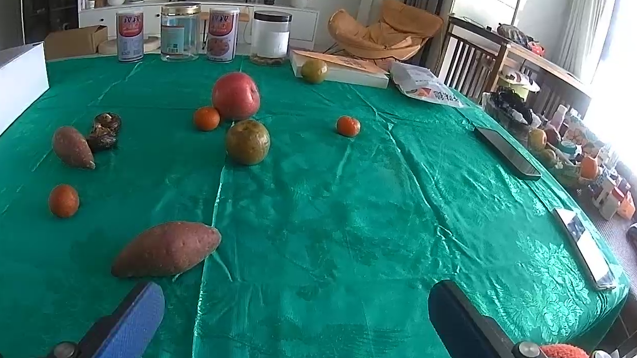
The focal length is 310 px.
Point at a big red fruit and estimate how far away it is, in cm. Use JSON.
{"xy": [234, 95], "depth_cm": 38.7}
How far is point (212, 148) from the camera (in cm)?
36.8
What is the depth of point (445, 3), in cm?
203.5
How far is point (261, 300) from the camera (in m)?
0.22
